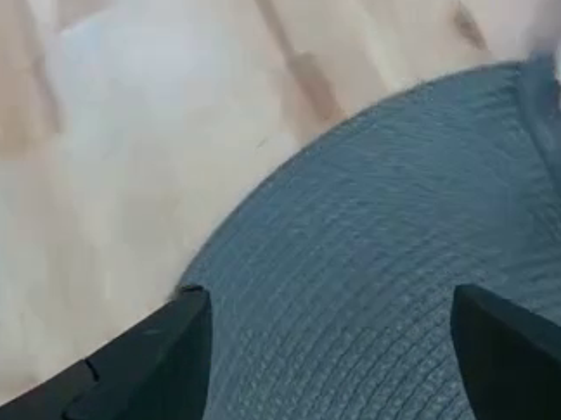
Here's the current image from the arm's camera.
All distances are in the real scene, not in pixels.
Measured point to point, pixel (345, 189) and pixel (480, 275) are six centimetres apart.
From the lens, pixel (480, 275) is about twenty-one centimetres away.
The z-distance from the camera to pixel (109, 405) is six centimetres.
